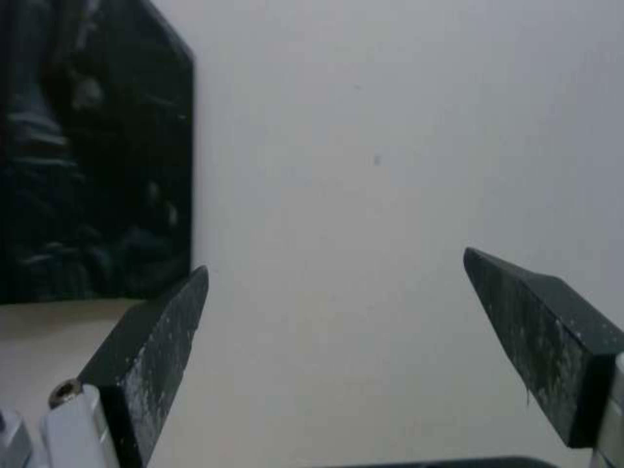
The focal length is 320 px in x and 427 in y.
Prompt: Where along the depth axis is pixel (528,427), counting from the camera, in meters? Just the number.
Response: 0.583

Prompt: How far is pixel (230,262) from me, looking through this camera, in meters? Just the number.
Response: 0.496

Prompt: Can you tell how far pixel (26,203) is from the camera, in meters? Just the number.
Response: 0.414

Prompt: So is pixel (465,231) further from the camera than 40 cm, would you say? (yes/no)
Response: yes

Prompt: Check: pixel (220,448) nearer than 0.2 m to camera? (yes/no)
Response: no

